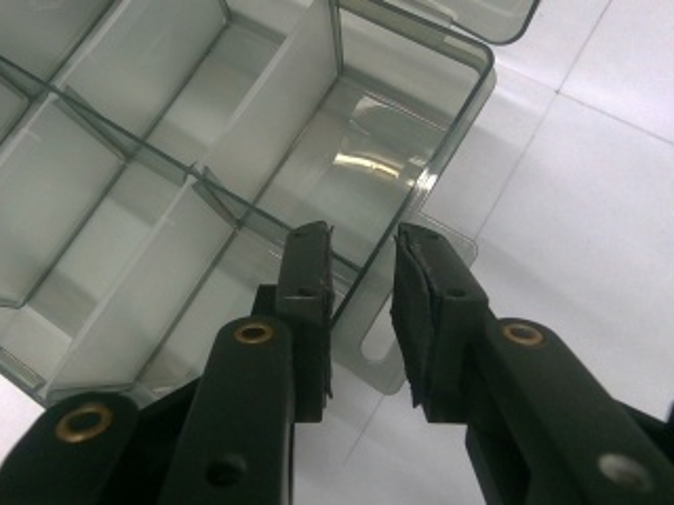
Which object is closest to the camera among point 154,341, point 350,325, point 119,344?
point 350,325

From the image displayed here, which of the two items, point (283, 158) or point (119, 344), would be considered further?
point (283, 158)

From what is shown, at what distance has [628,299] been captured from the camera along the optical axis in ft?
0.46

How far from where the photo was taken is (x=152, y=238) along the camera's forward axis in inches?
4.26

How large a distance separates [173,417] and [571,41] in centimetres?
17.0

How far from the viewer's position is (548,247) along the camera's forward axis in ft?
0.47

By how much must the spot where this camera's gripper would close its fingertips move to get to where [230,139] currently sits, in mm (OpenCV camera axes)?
(-33, -35, 4)

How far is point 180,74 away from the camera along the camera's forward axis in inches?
6.28

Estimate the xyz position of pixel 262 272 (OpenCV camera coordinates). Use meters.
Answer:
(-0.024, 0.006, 0.146)

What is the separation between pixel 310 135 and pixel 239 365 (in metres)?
0.11

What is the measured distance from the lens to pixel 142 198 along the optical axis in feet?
0.51

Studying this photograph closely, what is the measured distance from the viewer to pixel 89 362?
0.11 m

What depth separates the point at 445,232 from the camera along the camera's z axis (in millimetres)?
146

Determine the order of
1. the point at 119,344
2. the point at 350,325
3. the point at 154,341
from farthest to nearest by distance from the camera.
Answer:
the point at 154,341
the point at 119,344
the point at 350,325

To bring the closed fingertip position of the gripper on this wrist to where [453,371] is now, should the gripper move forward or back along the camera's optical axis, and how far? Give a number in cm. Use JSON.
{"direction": "back", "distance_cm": 3.4}

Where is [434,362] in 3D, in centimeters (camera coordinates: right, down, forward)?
(1.6, 1.9, 7.8)

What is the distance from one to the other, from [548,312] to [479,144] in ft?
0.19

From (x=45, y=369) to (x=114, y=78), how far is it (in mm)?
95

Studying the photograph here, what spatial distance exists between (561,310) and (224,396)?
116 mm

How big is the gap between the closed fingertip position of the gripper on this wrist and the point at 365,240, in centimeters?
3.6

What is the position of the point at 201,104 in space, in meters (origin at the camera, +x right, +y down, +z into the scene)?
(-0.048, -0.053, 0.162)

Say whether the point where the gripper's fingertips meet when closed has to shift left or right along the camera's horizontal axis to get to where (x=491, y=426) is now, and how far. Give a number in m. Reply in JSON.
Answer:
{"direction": "right", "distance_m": 0.017}

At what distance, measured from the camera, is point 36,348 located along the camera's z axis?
0.482 feet

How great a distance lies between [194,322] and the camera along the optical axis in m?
0.14

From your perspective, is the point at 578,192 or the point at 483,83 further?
the point at 578,192

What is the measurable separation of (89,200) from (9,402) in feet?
0.23
